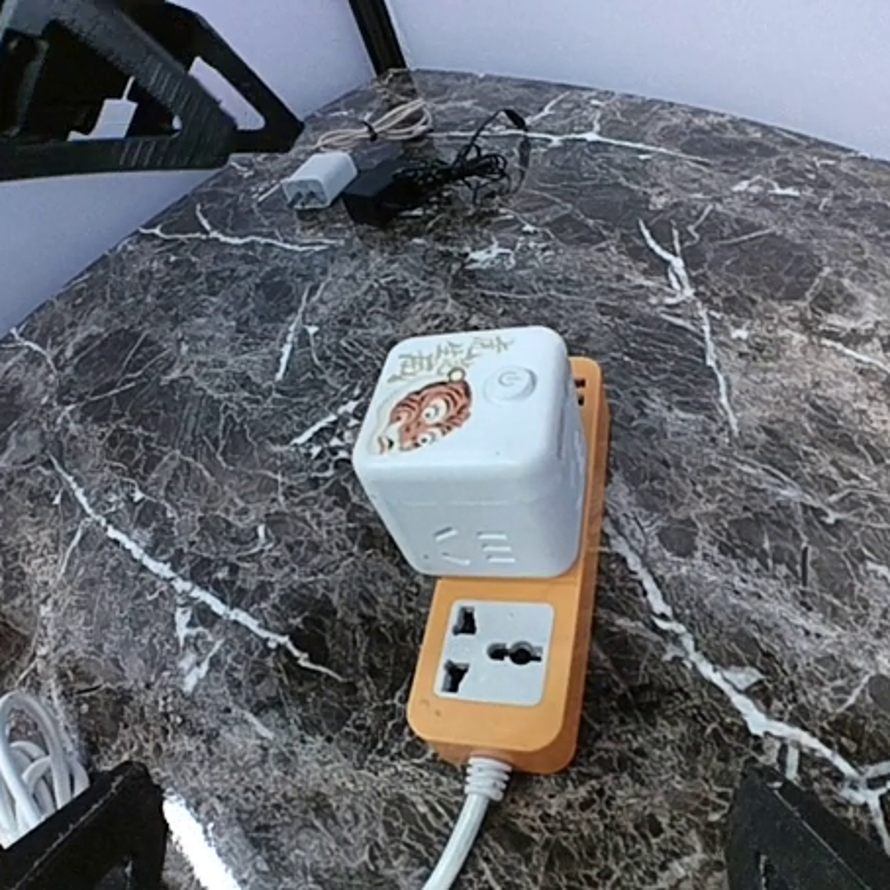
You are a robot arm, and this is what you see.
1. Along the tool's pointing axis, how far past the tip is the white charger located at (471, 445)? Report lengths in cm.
9.7 cm.
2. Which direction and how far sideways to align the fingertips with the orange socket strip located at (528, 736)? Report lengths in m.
Right by 0.023 m.
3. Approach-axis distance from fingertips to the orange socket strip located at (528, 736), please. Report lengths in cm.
7.1 cm.
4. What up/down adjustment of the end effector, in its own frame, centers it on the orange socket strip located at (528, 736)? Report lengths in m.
Down by 0.060 m.
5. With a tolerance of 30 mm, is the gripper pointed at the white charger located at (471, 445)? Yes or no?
Yes.
